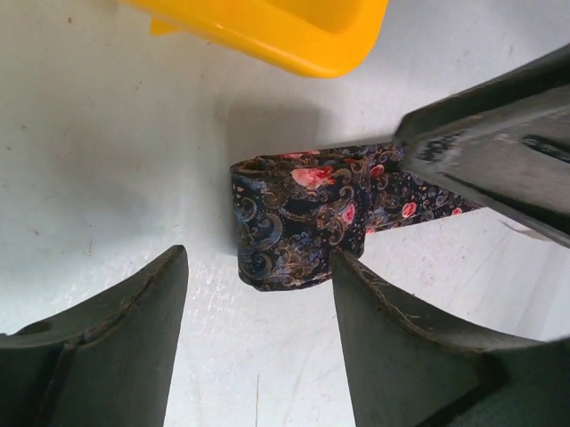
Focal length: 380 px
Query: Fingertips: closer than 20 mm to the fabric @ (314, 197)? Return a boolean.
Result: false
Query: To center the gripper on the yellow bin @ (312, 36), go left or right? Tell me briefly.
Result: Right, no doubt.
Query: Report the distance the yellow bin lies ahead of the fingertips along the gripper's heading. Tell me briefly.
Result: About 18 mm, forward only.
